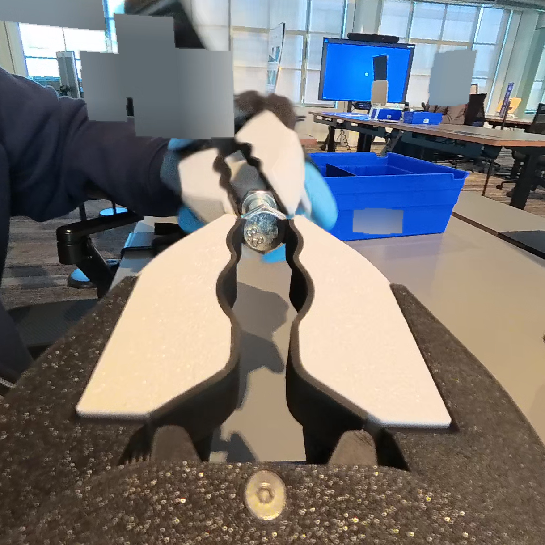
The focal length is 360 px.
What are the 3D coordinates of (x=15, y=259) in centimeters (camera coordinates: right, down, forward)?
(-153.5, -9.2, 209.5)

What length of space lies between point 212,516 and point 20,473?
0.102 feet

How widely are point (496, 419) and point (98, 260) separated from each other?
0.48m

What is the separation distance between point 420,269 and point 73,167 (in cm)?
43.4

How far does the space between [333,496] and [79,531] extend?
0.110ft

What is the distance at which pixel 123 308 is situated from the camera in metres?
0.09

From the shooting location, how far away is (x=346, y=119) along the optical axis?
3.75 meters

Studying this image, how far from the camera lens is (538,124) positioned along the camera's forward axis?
403.8 centimetres

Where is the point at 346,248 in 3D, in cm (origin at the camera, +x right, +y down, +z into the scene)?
(2.2, -0.8, 11.0)

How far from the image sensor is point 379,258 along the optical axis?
1.654ft

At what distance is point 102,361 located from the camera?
7.3 centimetres

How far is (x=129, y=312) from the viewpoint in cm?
8.4

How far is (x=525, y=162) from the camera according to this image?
2272 millimetres

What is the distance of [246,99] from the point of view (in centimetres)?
23.5

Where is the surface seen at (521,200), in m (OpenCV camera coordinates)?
(1.610, -0.486, 2.356)

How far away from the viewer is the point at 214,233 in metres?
0.11
